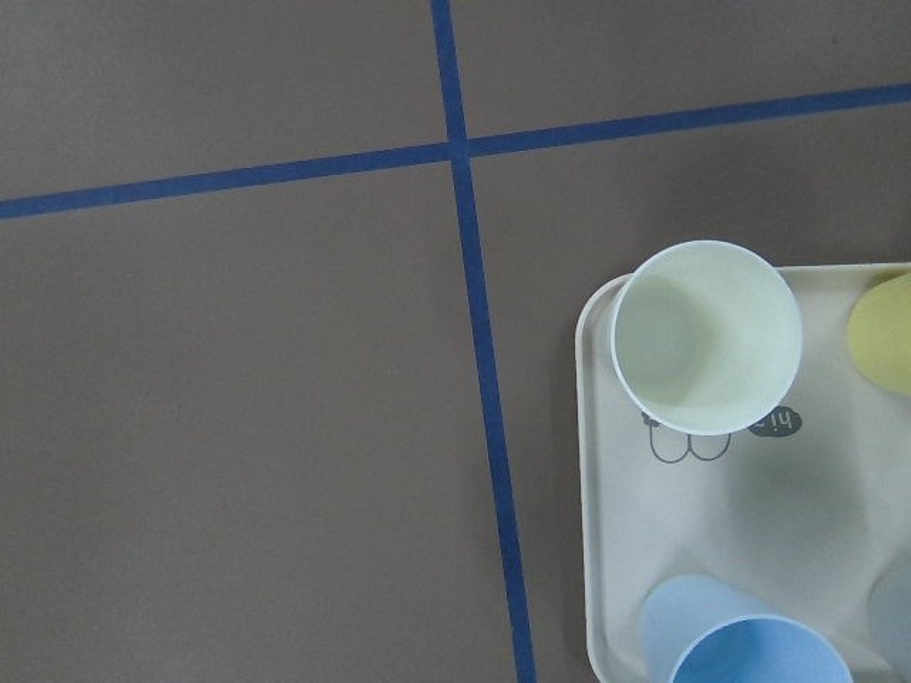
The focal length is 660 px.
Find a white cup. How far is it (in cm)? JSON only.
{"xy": [706, 333], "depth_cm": 33.7}
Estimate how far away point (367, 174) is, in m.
0.352
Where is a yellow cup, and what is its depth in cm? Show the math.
Location: (880, 316)
Opposite edges: (878, 285), (878, 384)
Size in the image = 384 - 285 = 99 px
Actual size ≈ 4.9 cm
Depth = focal length × actual size / size in the image = 660 × 4.9 / 99 = 32.7 cm
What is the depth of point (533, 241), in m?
0.352
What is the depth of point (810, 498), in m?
0.347
